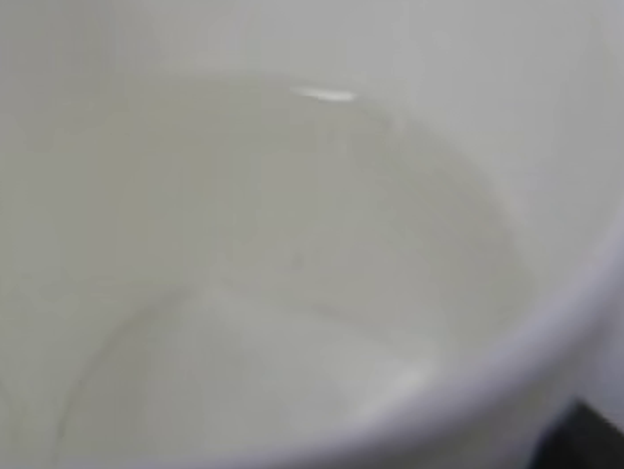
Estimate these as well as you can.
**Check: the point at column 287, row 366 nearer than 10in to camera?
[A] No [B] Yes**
B

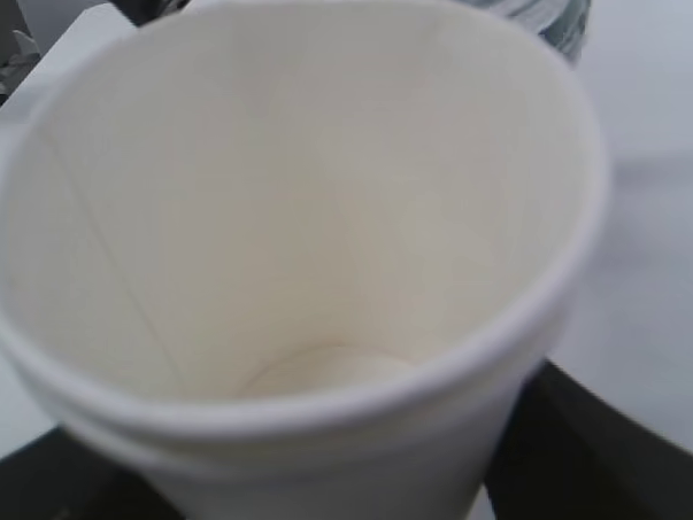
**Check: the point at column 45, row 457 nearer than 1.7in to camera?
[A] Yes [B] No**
B

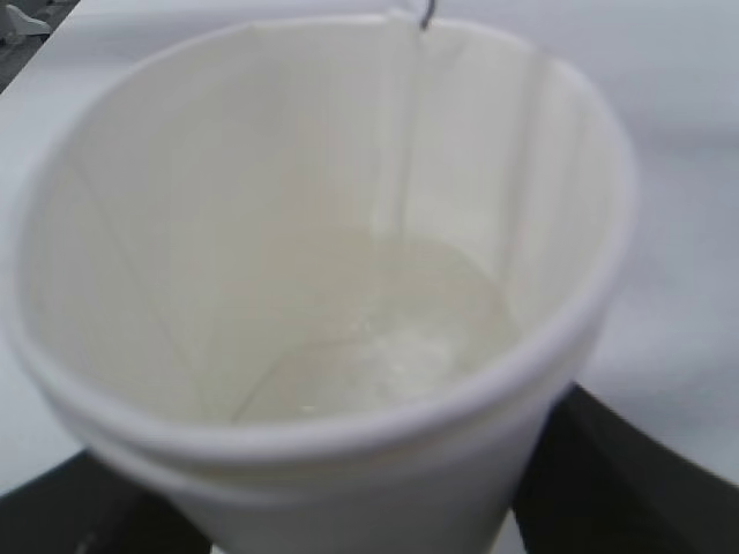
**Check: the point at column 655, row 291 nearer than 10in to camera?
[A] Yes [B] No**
A

